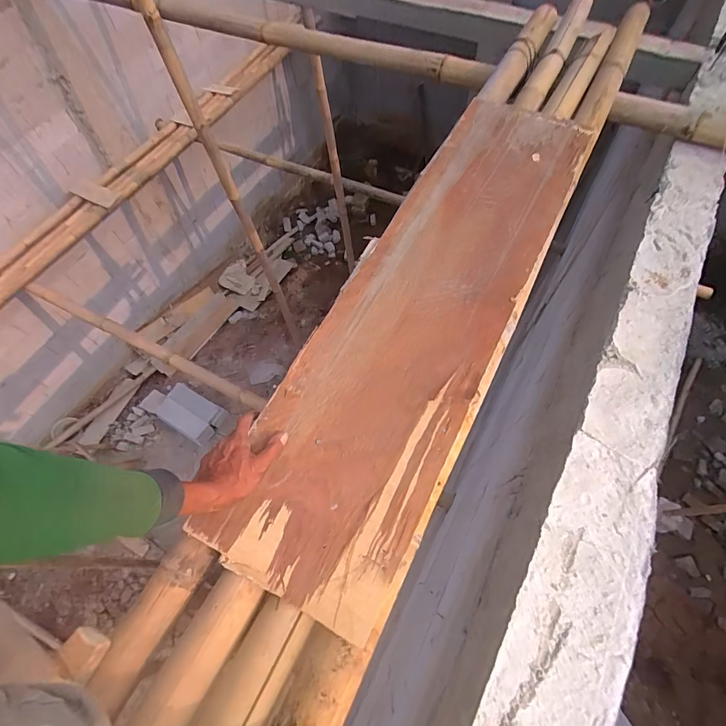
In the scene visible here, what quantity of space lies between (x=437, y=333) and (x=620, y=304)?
1.435 ft

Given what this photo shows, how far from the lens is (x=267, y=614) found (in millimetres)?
533

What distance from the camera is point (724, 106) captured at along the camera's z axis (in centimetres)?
107.9

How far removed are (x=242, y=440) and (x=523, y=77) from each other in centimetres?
114.4

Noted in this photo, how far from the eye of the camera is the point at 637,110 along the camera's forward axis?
1.051 metres

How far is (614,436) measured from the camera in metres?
0.727

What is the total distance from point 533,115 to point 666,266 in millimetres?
452

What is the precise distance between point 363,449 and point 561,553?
0.368 meters

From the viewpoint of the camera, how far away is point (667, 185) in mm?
989

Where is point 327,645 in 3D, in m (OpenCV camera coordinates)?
(-0.045, 0.358, 0.510)

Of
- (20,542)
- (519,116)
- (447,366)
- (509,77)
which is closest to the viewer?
(20,542)

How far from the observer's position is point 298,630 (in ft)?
1.722

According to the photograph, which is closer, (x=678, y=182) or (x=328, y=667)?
(x=328, y=667)

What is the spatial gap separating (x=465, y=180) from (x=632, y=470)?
642 mm

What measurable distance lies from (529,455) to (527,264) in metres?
0.435

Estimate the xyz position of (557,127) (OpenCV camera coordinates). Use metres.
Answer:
(0.435, -0.527, 0.902)

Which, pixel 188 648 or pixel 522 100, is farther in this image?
pixel 522 100

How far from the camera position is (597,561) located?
64.4 centimetres

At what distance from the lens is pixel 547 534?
2.176ft

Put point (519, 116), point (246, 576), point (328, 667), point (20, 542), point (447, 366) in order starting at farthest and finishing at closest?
point (519, 116) > point (447, 366) > point (246, 576) > point (328, 667) > point (20, 542)

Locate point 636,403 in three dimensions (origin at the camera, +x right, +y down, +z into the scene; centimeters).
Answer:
(51.2, 7.6, 75.5)

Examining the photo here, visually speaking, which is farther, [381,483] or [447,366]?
[447,366]

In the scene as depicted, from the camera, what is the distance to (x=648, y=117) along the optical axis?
1059 millimetres
